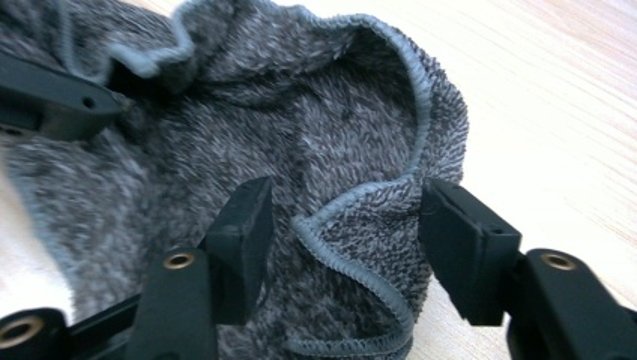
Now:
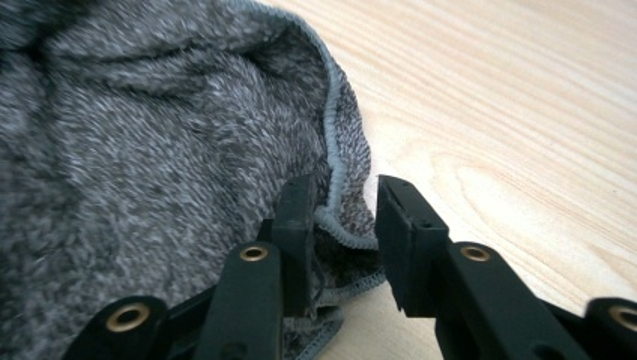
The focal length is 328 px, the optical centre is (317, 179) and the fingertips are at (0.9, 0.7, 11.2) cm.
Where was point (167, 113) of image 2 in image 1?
[261, 118]
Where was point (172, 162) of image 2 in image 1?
[274, 166]
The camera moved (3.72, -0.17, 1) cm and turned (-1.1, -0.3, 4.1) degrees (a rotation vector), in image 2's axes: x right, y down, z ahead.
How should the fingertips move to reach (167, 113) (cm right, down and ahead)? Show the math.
Same point in image 1: (261, 118)
Lens distortion: small
Without the rotation = (261, 118) rotated by (1.1, 0.3, -4.1) degrees = (258, 116)
Disparity in x = 258 − 167 = 91 px
Pixels from centre = 258 − 317 = -59 px
Depth = (focal length × move right − pixels from centre × move ahead) ÷ disparity = (328 × 3.72 − (-59) × 1) ÷ 91 = (1220.16 − (-59)) ÷ 91 = 1279.16 ÷ 91 = 14.1 cm
Right of the camera = (x − centre x) × depth ÷ focal length = (167 − 317) × 14.1 ÷ 328 = -6.4 cm
Down from the camera = (y − centre y) × depth ÷ focal length = (113 − 179) × 14.1 ÷ 328 = -2.8 cm
Offset = (right, down, depth) − fingertips = (-6.4, -2.8, 14.1) − (0.9, 0.7, 11.2) = (-7.3, -3.5, 2.9) cm
Between the fingers? no
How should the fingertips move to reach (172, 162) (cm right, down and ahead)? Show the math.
Same point in image 1: (274, 166)
Lens distortion: small
Without the rotation = (274, 166) rotated by (1.1, 0.3, -4.1) degrees = (275, 163)
Disparity in x = 275 − 172 = 103 px
Pixels from centre = 275 − 317 = -42 px
Depth = (focal length × move right − pixels from centre × move ahead) ÷ disparity = (328 × 3.72 − (-42) × 1) ÷ 103 = (1220.16 − (-42)) ÷ 103 = 1262.16 ÷ 103 = 12.3 cm
Right of the camera = (x − centre x) × depth ÷ focal length = (172 − 317) × 12.3 ÷ 328 = -5.4 cm
Down from the camera = (y − centre y) × depth ÷ focal length = (162 − 179) × 12.3 ÷ 328 = -0.6 cm
Offset = (right, down, depth) − fingertips = (-5.4, -0.6, 12.3) − (0.9, 0.7, 11.2) = (-6.3, -1.3, 1.1) cm
Between the fingers? no
